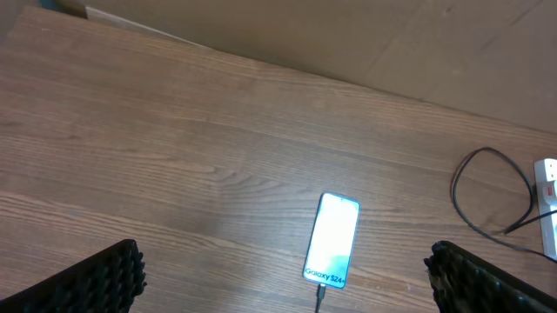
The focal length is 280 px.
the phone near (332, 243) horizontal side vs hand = Right
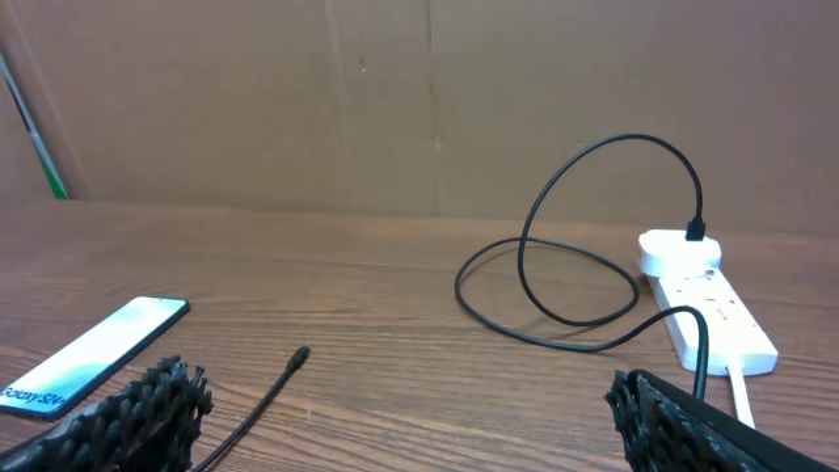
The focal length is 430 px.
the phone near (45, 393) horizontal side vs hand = Left
